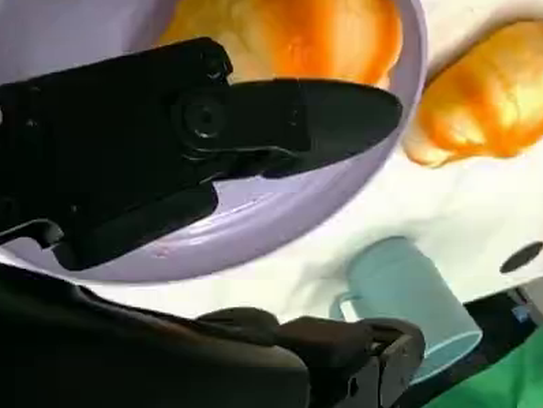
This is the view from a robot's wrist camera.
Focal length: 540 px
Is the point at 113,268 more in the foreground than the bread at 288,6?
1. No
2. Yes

1. No

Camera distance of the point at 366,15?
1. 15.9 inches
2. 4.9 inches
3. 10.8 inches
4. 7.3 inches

4. 7.3 inches

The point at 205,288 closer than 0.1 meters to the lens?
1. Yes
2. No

2. No

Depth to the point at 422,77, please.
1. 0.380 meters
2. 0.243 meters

2. 0.243 meters

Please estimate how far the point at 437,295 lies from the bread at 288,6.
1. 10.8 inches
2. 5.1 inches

1. 10.8 inches

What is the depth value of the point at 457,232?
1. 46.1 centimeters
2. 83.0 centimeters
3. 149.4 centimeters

1. 46.1 centimeters

